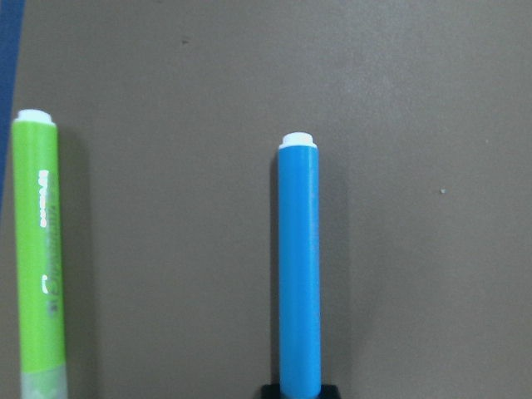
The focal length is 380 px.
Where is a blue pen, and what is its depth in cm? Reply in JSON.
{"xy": [298, 151], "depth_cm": 14.0}
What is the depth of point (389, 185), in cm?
16.0
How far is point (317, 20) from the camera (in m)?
0.166
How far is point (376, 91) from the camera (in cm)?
16.4
